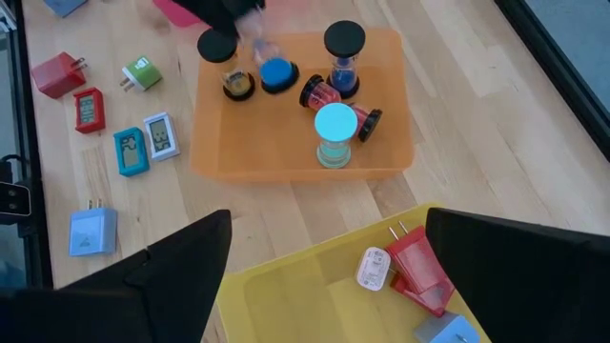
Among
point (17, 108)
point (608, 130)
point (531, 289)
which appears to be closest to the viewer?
point (531, 289)

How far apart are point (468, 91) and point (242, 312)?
0.411 meters

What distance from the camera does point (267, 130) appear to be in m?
0.430

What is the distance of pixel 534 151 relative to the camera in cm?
39.4

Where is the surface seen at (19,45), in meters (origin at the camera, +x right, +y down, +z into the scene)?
(-0.463, -0.203, 0.501)

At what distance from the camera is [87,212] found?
38.8cm

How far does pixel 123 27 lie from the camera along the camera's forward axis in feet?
1.644

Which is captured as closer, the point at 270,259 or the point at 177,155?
the point at 270,259

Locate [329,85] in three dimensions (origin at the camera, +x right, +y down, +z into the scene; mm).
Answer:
(36, -118, 432)

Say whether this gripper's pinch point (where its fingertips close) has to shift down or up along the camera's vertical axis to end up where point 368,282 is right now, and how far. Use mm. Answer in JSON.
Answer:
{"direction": "down", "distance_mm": 100}

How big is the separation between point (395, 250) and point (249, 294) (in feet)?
0.589

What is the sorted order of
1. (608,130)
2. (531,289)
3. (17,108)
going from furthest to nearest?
(17,108) > (608,130) > (531,289)

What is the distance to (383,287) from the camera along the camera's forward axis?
36.0 cm

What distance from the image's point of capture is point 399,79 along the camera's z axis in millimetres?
382

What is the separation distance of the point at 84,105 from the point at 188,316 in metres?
0.491

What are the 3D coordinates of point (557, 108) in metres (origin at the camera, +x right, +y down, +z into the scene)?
(0.338, -0.082, 0.408)

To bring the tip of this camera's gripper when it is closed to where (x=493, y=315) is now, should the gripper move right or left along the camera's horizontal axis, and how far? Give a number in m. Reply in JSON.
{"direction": "right", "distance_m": 0.037}

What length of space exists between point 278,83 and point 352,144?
132mm

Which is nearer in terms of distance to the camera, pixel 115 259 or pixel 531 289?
pixel 531 289

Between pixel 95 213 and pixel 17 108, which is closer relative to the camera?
pixel 95 213

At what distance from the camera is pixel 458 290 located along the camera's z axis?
0.091m

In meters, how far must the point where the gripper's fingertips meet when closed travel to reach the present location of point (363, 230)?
0.285

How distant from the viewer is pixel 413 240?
1.057 ft

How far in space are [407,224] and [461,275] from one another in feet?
0.994

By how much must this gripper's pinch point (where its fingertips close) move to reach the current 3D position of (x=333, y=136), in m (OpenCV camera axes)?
(0.020, -0.052, 0.207)

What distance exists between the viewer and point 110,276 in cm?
6.2

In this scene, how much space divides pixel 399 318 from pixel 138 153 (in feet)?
1.284
